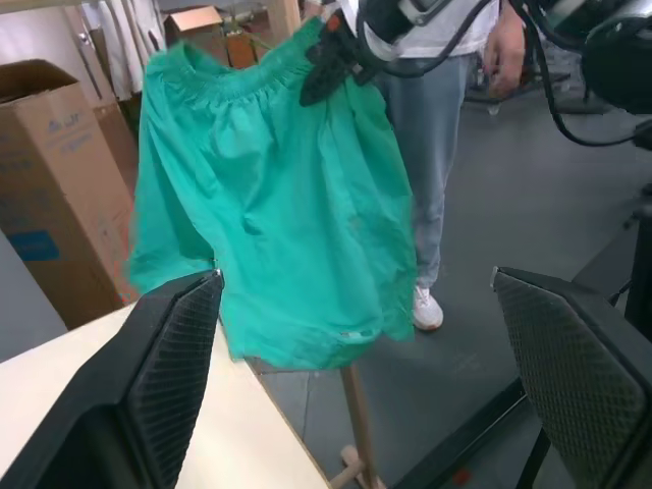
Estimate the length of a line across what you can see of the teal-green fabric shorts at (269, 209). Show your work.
Real span ≈ 30.0 cm
Edge pixels: (260, 62), (279, 369)
Span in the image = √((279 − 260)² + (369 − 62)²) = 308 px
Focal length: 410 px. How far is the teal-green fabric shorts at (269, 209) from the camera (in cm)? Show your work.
Depth = focal length × real span ÷ span in the image = 410 × 30.0 ÷ 308 = 39.9 cm
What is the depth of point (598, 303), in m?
0.071
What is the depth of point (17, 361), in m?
0.405
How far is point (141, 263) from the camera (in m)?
0.430
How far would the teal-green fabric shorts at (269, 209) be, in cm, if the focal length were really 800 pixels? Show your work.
Depth = focal length × real span ÷ span in the image = 800 × 30.0 ÷ 308 = 77.9 cm
